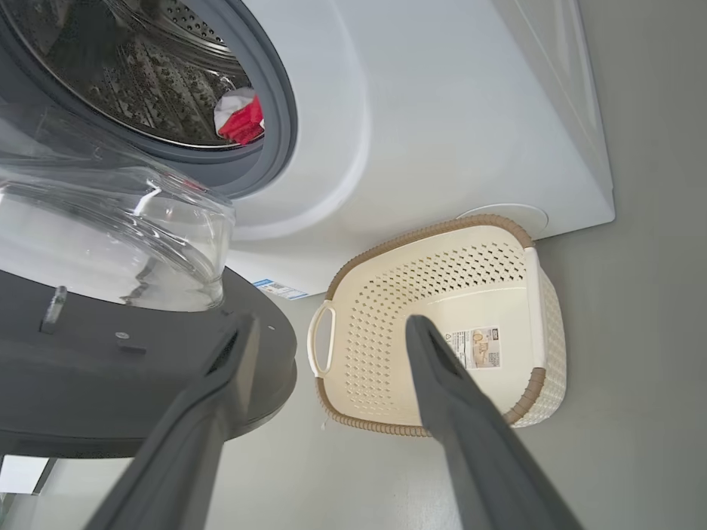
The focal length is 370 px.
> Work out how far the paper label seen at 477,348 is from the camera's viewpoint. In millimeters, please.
Approx. 479 mm.
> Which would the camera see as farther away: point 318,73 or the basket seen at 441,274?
The basket seen at 441,274.
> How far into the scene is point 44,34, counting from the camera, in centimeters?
Approx. 37.6 cm.
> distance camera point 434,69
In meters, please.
Approx. 0.252 m.
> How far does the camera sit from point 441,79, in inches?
Approx. 10.2 in.
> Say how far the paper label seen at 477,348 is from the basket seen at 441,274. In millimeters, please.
Approx. 103 mm.
